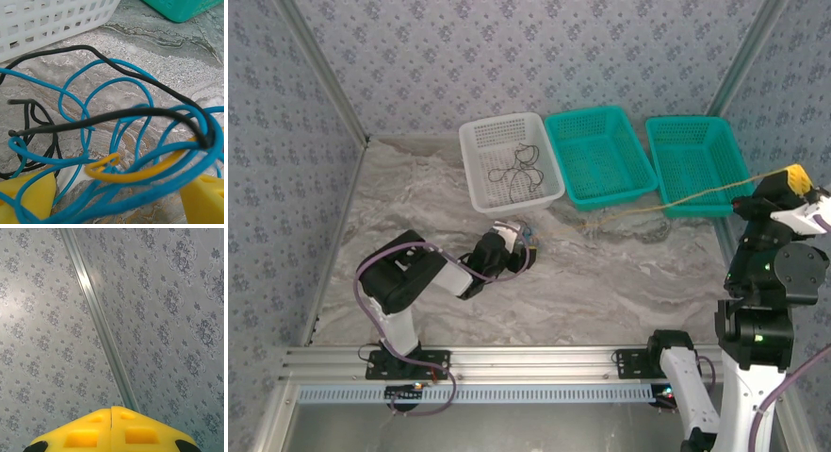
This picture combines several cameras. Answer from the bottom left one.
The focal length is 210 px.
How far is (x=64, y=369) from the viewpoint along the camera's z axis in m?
0.69

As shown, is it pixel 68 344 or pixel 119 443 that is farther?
pixel 68 344

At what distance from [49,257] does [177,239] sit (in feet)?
1.57

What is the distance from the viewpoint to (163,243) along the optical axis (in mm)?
348

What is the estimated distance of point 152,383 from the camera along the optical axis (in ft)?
1.91

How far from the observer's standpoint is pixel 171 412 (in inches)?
21.54

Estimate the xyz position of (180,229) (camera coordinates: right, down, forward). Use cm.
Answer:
(10.2, -16.5, 30.9)

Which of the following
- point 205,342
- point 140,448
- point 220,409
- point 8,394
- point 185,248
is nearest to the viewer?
point 140,448

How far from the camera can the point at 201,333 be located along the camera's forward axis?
352 millimetres

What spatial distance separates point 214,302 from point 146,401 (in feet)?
1.44

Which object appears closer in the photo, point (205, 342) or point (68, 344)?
point (205, 342)

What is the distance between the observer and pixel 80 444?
0.07 metres

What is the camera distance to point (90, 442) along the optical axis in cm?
7.3

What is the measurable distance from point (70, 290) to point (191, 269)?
463mm

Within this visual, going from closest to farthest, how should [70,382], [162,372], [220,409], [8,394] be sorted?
[220,409] < [162,372] < [8,394] < [70,382]

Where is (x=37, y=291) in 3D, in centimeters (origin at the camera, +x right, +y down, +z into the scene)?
(-24.0, -15.5, 65.6)

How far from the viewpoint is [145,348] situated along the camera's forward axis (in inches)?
21.23

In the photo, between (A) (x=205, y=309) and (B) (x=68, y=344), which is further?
(B) (x=68, y=344)

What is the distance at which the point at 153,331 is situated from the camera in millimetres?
477

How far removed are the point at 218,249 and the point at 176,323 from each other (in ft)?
0.51

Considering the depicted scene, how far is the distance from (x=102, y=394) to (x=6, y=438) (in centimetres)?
32.6

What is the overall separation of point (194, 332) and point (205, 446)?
28.7 cm

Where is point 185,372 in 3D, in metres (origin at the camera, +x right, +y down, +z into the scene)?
(0.153, 0.068, 0.433)
